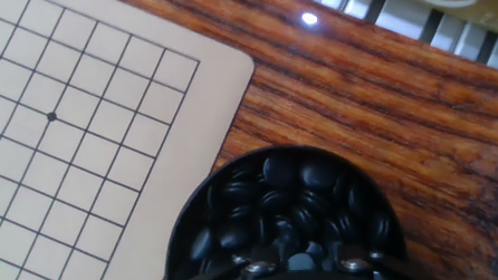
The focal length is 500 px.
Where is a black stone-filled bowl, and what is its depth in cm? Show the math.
Pixel: (291, 200)
Endpoints: (177, 221), (385, 198)
Size in the image = √((385 − 177)² + (221 − 198)²) = 209 px
Real size ≈ 11.3 cm
Distance from the camera = focal length × real size / size in the image = 500 × 11.3 / 209 = 27.0 cm
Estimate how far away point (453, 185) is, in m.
0.324
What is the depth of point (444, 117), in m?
0.330
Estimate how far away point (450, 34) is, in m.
0.342
